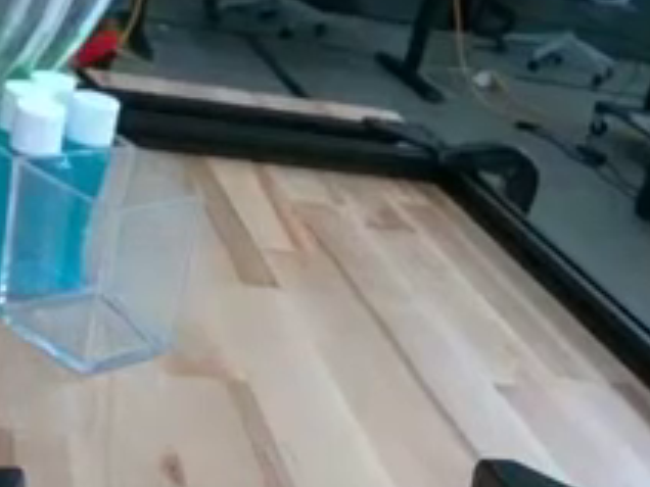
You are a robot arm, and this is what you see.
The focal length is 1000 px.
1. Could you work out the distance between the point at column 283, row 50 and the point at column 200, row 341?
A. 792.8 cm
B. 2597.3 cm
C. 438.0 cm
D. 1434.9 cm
C
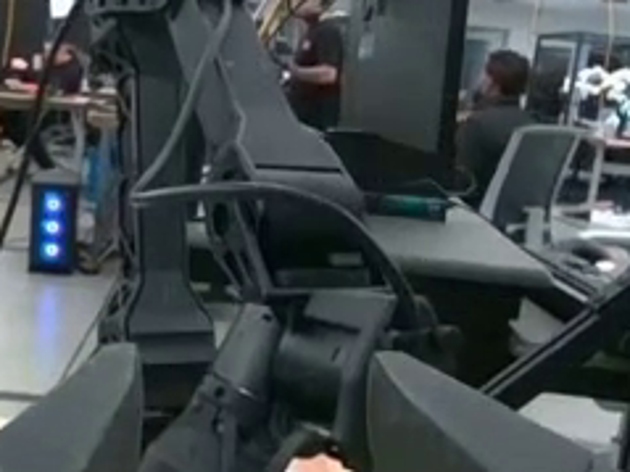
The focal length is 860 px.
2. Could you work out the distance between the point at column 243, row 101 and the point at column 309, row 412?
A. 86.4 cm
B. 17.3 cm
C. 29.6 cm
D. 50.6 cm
B
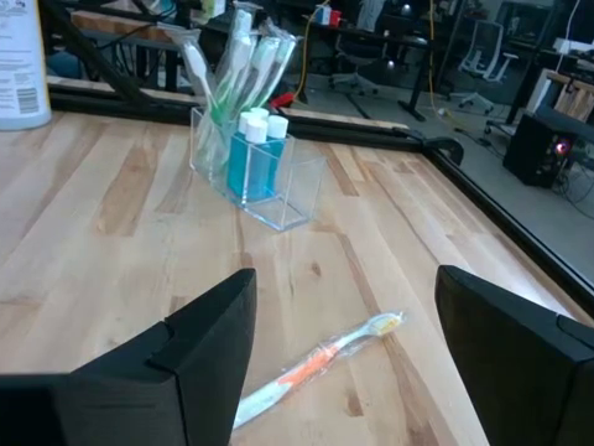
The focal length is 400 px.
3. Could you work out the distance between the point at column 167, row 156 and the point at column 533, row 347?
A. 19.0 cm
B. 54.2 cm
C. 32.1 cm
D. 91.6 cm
B
